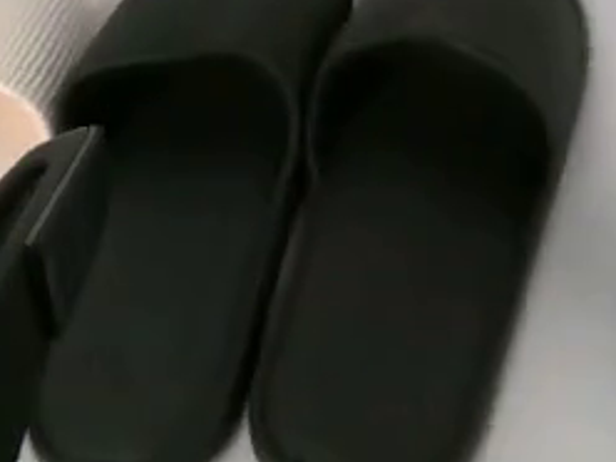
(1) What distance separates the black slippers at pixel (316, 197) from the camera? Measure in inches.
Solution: Depth: 12.0 inches.
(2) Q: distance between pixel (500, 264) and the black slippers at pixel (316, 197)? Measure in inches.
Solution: Somewhere around 2.8 inches.
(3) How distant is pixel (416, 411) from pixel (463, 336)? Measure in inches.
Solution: I'd say 1.2 inches.
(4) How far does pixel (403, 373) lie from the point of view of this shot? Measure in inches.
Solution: The camera is 11.0 inches from pixel (403, 373).
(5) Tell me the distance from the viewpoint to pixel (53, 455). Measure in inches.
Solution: Maybe 11.2 inches.
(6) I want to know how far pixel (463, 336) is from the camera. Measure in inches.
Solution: I'd say 11.0 inches.
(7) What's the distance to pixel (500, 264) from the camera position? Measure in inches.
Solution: Roughly 11.3 inches from the viewpoint.
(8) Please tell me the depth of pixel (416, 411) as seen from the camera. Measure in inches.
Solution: About 10.8 inches.
